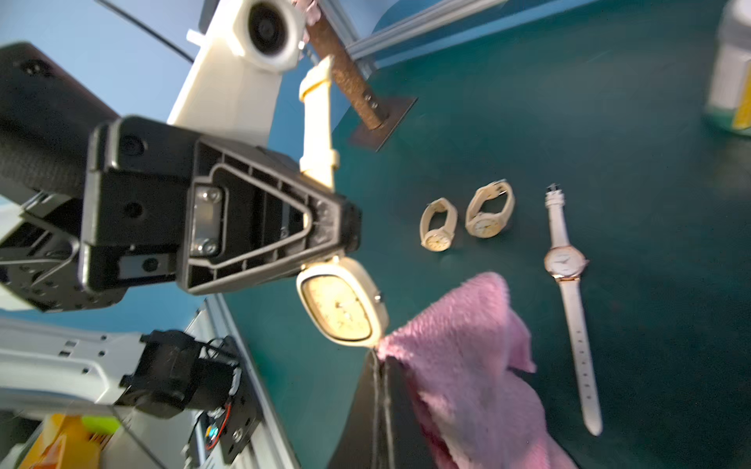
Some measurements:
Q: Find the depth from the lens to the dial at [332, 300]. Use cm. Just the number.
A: 9.6
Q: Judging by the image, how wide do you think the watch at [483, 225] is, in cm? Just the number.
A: 5.0
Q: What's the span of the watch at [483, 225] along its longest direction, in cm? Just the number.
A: 7.7
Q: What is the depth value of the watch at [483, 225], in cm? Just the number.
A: 30.1
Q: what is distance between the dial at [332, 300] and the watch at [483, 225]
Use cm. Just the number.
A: 24.9
